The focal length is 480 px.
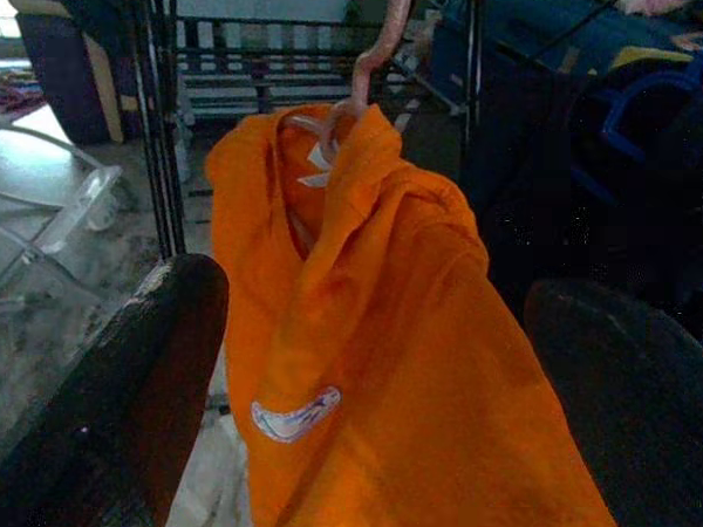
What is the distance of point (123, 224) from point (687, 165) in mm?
1230

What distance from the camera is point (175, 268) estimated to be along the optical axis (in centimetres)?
8.3

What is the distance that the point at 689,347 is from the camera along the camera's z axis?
6.7 centimetres

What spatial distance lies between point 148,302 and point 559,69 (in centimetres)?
88.7

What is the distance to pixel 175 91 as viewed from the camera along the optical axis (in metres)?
0.765

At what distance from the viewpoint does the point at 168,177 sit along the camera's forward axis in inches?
29.25

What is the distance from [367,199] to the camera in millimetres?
195

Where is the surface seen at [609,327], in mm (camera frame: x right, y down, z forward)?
(41, 10, 75)

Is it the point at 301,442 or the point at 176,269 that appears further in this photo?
the point at 301,442

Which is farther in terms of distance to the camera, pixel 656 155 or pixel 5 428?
pixel 5 428

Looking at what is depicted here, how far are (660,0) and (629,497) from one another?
3.201 feet

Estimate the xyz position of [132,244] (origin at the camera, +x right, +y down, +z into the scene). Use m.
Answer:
(-0.545, -0.049, 1.189)

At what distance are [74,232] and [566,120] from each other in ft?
2.993

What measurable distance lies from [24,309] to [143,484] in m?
1.129

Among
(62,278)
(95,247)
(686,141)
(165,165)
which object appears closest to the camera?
(686,141)

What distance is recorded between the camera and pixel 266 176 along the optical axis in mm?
284

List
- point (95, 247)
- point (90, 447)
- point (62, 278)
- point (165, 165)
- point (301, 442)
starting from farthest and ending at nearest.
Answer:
point (95, 247), point (62, 278), point (165, 165), point (301, 442), point (90, 447)

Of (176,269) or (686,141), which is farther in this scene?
(686,141)

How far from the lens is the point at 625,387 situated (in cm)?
7.1

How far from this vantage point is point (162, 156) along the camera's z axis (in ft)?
2.382

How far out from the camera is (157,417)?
0.217 feet

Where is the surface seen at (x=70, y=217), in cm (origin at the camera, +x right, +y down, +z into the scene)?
(-58.7, -9.7, 99.3)
